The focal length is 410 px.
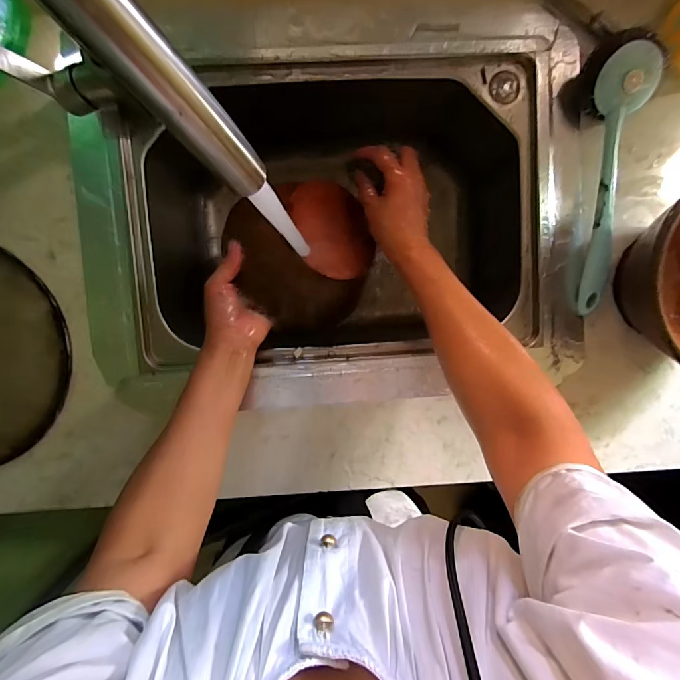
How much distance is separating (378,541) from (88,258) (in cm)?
41.0

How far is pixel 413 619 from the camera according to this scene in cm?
22.9

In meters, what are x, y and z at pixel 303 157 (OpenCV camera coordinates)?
(-0.053, -0.266, 0.603)

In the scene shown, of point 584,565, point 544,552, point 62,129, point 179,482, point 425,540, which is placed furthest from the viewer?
point 62,129

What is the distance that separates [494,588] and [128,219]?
47.5 centimetres

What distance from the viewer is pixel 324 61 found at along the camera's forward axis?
0.440 m

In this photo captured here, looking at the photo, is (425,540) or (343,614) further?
(425,540)

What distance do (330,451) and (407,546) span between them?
0.192m

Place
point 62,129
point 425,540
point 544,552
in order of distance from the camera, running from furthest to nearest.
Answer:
point 62,129
point 425,540
point 544,552

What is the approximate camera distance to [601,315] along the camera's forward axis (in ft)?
1.510

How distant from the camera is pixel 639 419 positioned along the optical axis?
1.568 ft

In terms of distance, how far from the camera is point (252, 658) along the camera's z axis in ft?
0.693

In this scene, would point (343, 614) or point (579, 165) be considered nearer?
point (343, 614)

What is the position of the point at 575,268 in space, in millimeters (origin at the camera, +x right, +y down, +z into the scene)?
(266, -80, 457)

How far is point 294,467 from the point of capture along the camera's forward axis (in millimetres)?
471

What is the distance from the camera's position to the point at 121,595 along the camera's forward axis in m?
0.258

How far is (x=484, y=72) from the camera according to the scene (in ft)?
1.475

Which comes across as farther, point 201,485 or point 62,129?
point 62,129

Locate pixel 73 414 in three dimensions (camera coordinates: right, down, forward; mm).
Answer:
(-297, 83, 462)

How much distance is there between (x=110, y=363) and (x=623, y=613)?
48.0 cm

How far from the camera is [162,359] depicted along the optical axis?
1.522ft

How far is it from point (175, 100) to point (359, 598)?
27.4 centimetres

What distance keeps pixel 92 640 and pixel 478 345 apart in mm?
320
